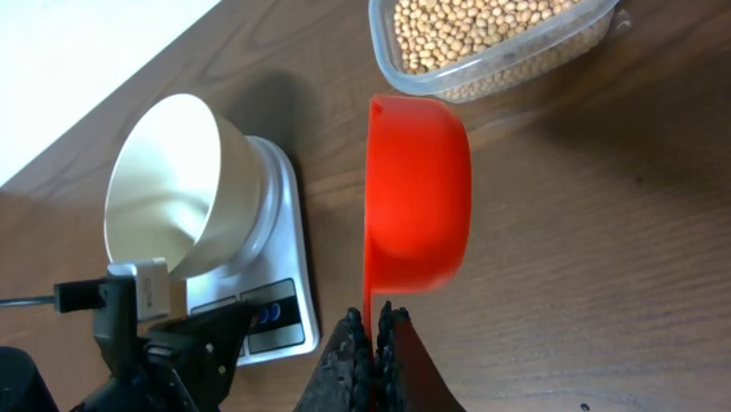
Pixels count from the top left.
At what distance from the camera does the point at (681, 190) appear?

I'd estimate 9.4 in.

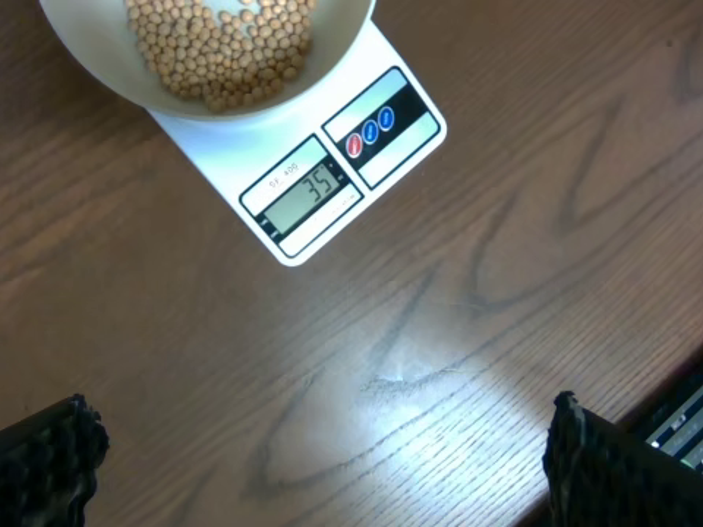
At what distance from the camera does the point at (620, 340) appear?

I'd estimate 14.9 in.

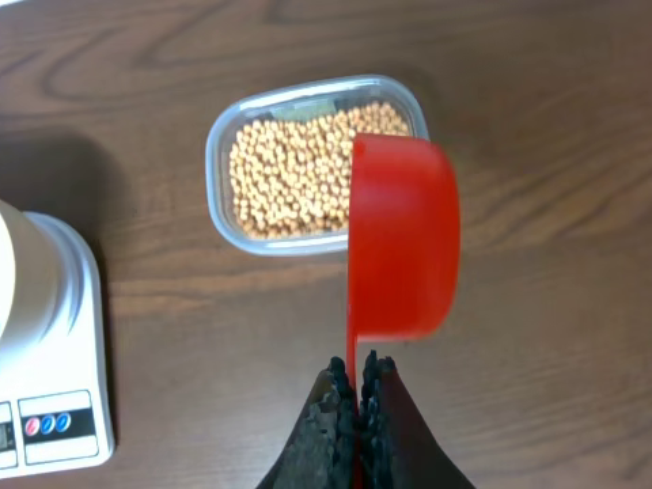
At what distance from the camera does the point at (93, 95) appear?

I'd estimate 17.2 in.

